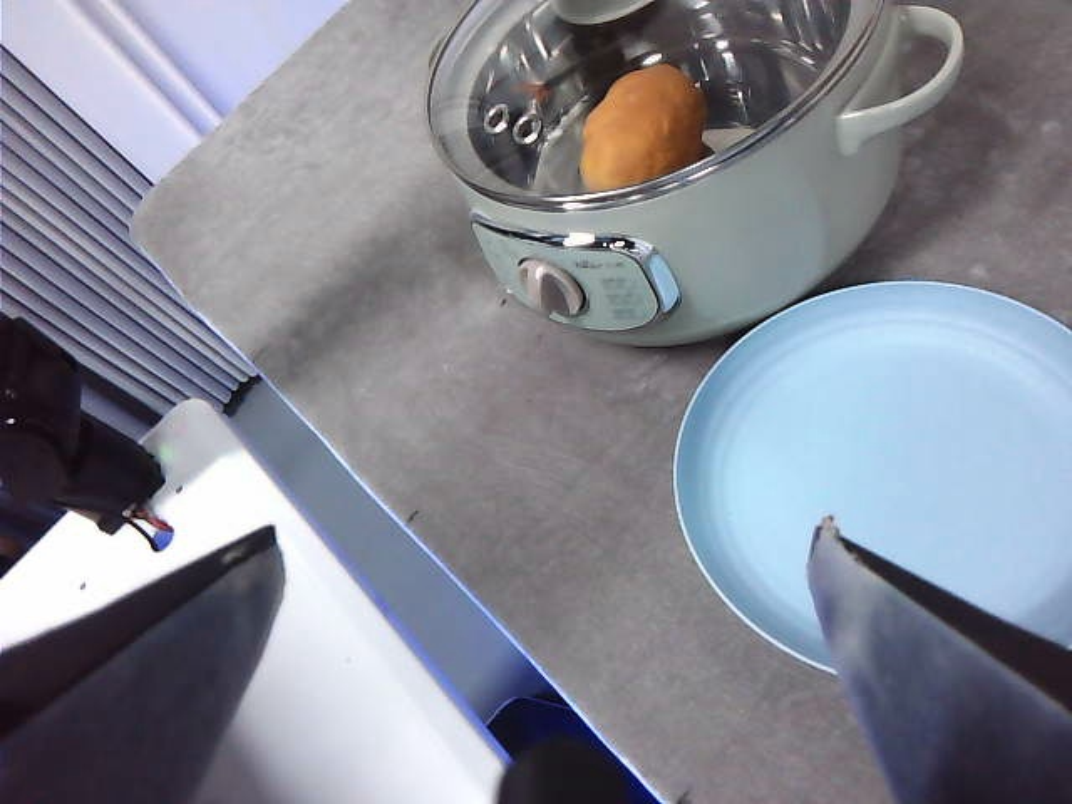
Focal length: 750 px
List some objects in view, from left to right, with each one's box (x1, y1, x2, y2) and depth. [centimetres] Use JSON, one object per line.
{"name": "glass pot lid", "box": [427, 0, 884, 209], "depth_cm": 46.5}
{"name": "brown bread roll", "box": [580, 64, 705, 191], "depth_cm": 39.7}
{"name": "light blue plate", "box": [675, 281, 1072, 670], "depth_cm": 36.8}

